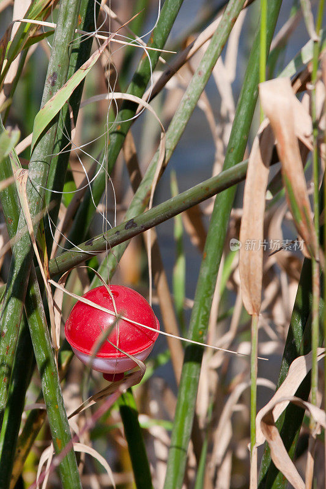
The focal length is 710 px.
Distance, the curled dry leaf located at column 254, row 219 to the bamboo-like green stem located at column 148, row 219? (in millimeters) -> Approximately 40 millimeters.
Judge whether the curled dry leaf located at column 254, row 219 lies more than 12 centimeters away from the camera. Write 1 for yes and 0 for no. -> 1
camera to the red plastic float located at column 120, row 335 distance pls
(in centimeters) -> Approximately 29.6 centimeters.
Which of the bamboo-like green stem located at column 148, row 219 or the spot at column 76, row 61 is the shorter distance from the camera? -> The bamboo-like green stem located at column 148, row 219.
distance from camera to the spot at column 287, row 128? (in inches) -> Approximately 9.6 inches.
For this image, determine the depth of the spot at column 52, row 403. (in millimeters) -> Approximately 296 millimeters.
